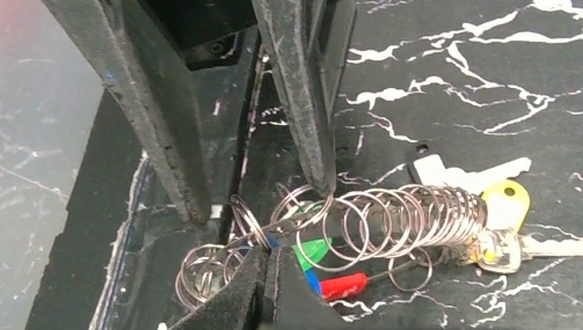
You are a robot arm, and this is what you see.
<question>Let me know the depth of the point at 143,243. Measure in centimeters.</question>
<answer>31.3 centimeters.</answer>
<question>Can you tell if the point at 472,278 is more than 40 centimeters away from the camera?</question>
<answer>Nope.</answer>
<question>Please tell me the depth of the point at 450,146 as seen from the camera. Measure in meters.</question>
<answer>0.281 meters.</answer>
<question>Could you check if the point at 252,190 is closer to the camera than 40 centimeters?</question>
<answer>Yep.</answer>
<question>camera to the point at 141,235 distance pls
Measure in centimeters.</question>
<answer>31.7 centimeters.</answer>
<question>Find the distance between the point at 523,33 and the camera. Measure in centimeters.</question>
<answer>30.4 centimeters.</answer>
